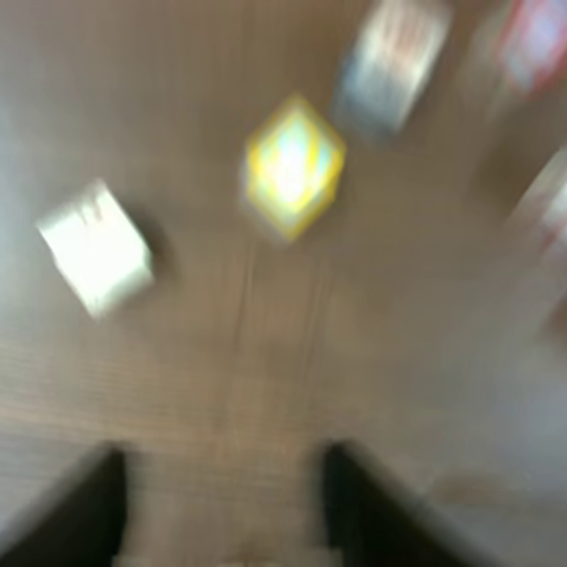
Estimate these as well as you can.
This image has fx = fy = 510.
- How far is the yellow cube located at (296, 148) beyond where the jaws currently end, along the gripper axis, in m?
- 0.132 meters forward.
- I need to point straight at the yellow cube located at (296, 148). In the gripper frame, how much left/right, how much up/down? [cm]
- Move 2.5 centimeters to the right and 3.2 centimeters up.
